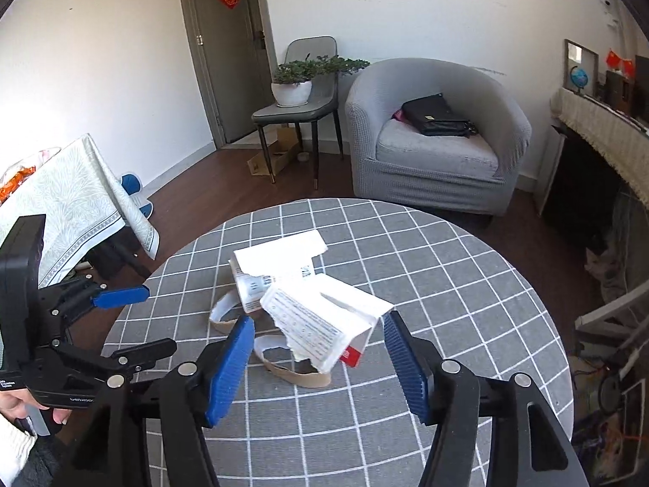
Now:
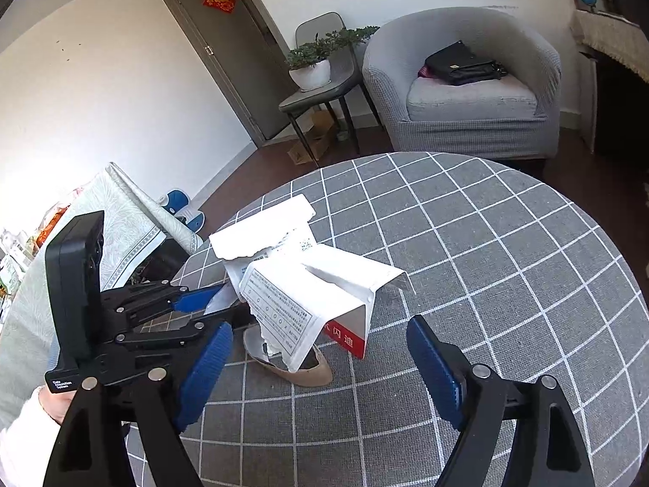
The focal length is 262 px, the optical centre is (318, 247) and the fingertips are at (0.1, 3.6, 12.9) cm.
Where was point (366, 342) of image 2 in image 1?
[361, 354]
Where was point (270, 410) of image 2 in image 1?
[275, 408]
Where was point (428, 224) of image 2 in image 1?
[402, 270]
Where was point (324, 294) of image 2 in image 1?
[344, 316]
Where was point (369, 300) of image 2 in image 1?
[372, 324]
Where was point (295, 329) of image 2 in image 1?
[326, 342]
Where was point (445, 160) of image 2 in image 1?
[419, 218]
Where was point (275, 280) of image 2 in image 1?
[299, 300]
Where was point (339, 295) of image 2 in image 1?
[354, 318]
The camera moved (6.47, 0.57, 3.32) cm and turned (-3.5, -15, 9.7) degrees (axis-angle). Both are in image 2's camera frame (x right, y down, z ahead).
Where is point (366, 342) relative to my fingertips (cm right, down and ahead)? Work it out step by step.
Same point in image 1: (361, 354)
Lens distortion: small
Corrected for the turn = (361, 354) rotated by (3.5, 15, -9.7) degrees = (452, 329)
Parallax in x = 452 - 366 = 86 px
Pixels from centre = 452 - 318 = 134 px
Depth = (focal length * move right - pixels from centre * move ahead) / parallax = (262 * 6.47 - 134 * 3.32) / 86 = (1695.14 - 444.88) / 86 = 1250.26 / 86 = 14.5 cm
Right of the camera ≈ 2.8 cm
Down from the camera ≈ 5.5 cm
From the fingertips = (right, down, depth) - fingertips = (2.8, 5.5, 14.5) - (0.1, 3.6, 12.9) = (2.7, 1.9, 1.6) cm
Would closing now pinch that exact spot? no
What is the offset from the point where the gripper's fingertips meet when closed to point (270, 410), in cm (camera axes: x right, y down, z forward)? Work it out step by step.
Same point in image 1: (275, 408)
Lens distortion: large, but it has little effect on this depth
Corrected for the turn = (275, 408) rotated by (3.5, 15, -9.7) degrees = (370, 386)
Parallax in x = 370 - 270 = 100 px
Pixels from centre = 370 - 318 = 52 px
Depth = (focal length * move right - pixels from centre * move ahead) / parallax = (262 * 6.47 - 52 * 3.32) / 100 = (1695.14 - 172.64) / 100 = 1522.5 / 100 = 15.2 cm
Right of the camera ≈ -3.3 cm
Down from the camera ≈ 11.1 cm
From the fingertips = (right, down, depth) - fingertips = (-3.3, 11.1, 15.2) - (0.1, 3.6, 12.9) = (-3.4, 7.5, 2.3) cm
Would closing now pinch that exact spot? no
